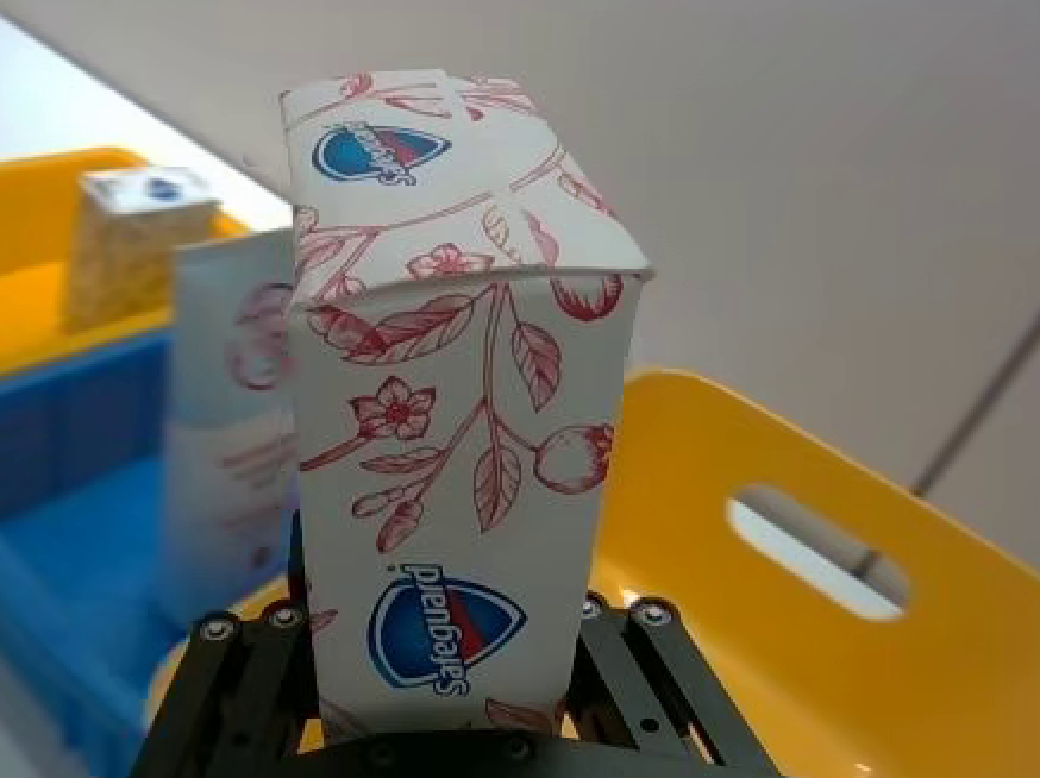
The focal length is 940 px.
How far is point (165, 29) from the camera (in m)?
0.728
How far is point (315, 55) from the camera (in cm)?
62.8
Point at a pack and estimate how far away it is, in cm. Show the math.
Location: (455, 460)
Edge pixels: (294, 407), (620, 398)
Apparent span = sqrt((620 - 294)^2 + (407 - 398)^2) = 326 px
Physical span: about 3.6 cm
Depth = focal length * physical span / apparent span = 940 * 3.6 / 326 = 10.4 cm
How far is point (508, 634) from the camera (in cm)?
12.4
